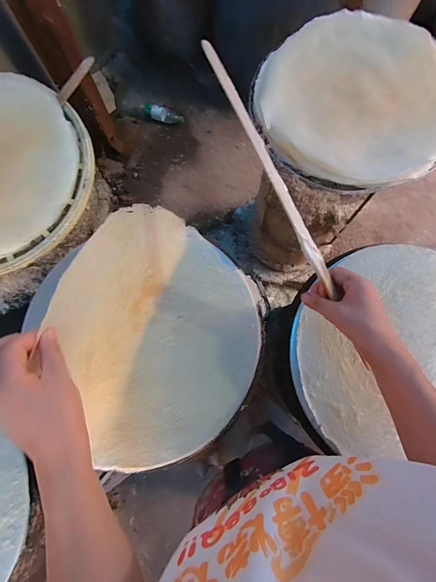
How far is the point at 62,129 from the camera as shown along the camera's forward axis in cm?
57.3

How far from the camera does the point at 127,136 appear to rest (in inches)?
61.66

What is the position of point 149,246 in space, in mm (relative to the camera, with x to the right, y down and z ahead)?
(-101, -66, 465)

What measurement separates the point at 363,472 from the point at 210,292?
0.31m

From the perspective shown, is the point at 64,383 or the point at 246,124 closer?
the point at 64,383

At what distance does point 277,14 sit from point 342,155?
1.14 metres

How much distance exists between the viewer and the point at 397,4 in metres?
1.16

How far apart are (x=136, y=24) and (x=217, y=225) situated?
123.2cm

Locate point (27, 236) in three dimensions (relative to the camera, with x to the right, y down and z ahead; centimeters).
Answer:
(-33.4, -9.5, 55.2)

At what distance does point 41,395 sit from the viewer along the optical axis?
0.27 m

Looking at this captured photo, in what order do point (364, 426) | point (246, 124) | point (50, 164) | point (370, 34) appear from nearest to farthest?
point (246, 124), point (364, 426), point (50, 164), point (370, 34)

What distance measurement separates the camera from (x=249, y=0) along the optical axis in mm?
1306

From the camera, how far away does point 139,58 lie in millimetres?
1819

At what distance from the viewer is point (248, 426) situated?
1290mm

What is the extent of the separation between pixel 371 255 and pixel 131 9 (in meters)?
1.93

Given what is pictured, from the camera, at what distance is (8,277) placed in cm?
57.0

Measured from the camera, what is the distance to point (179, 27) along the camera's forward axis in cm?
152.7

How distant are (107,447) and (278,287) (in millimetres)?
919

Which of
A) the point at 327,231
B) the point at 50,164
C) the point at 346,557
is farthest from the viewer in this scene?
the point at 327,231

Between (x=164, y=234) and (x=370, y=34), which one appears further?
(x=370, y=34)

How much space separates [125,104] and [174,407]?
1.63m

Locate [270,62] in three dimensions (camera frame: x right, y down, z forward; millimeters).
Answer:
(103, -447, 615)
